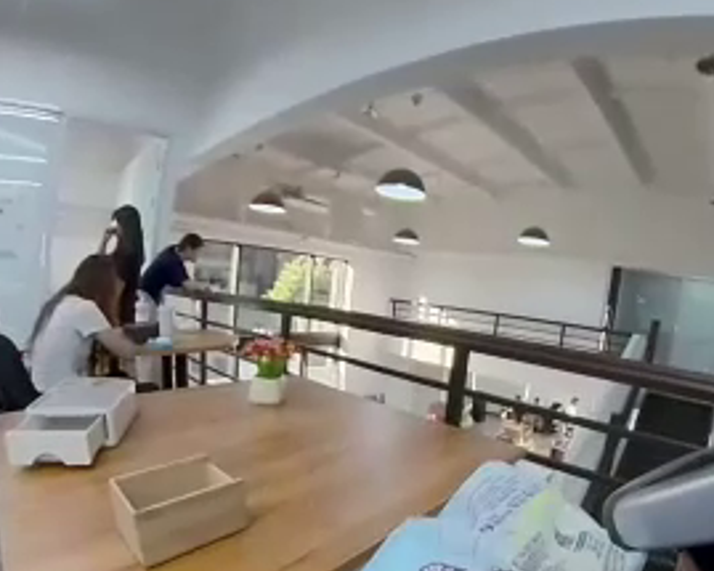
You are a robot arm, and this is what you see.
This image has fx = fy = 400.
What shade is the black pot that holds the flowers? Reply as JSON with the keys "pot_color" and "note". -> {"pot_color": "white", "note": "The pot holding the flowers is white, not black."}
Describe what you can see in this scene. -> A wooden table in the foreground holds an open wooden box, a white unit with a drawer pulled out, and a small pot of flowers, with some pale printed packaging at the lower right. Behind it, three people are near another table and a dark railing that overlooks a lower floor. Dome-shaped lamps hang from the ceiling of the bright, white-walled space.
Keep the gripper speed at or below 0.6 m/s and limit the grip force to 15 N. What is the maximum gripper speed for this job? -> The maximum gripper speed is 0.6 m/s.
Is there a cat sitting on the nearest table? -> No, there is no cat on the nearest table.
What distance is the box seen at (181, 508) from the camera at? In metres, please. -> Around 0.49 metres.
